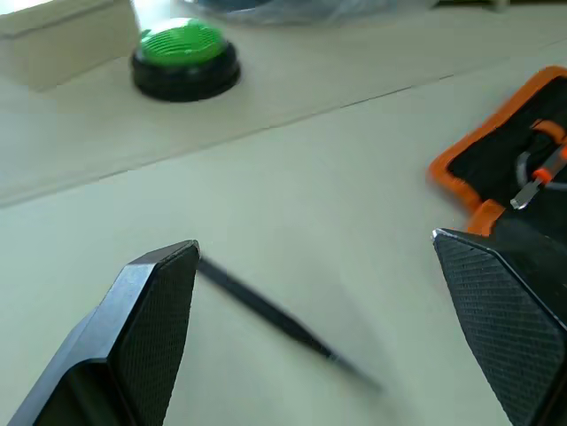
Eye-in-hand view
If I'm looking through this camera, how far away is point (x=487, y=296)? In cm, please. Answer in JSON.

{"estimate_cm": 7.6}

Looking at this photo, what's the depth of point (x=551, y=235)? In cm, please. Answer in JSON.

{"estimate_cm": 17.6}

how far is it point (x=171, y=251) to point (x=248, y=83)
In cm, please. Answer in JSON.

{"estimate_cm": 25.1}

